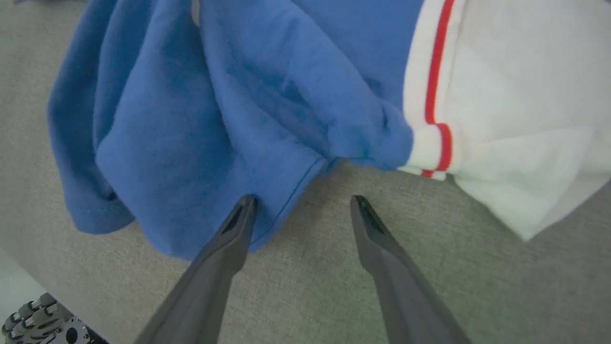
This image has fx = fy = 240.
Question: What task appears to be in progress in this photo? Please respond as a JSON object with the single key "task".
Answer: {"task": "handling or arranging a piece of fabric"}

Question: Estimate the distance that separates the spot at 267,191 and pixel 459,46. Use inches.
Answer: 4.8

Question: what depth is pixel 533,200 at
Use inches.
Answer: 3.8

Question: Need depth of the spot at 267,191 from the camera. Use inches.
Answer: 4.2

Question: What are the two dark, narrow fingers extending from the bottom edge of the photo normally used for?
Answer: They are normally used for gripping and holding objects.

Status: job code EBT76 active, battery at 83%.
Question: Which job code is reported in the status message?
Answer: EBT76

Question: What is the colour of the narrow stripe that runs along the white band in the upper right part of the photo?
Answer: The narrow stripe is red.

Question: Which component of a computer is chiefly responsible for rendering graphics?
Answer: The graphics processing unit (GPU)

